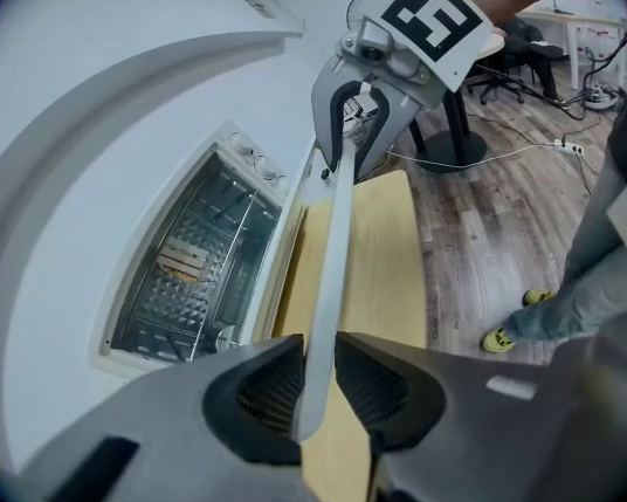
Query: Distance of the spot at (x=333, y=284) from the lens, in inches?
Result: 4.9
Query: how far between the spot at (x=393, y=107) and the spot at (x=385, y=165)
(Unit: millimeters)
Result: 1581
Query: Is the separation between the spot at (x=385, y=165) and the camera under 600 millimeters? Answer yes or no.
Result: No
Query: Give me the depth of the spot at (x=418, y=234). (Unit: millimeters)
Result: 238
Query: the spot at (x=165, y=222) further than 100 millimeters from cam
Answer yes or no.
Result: Yes
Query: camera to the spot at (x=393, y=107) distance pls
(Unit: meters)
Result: 0.128
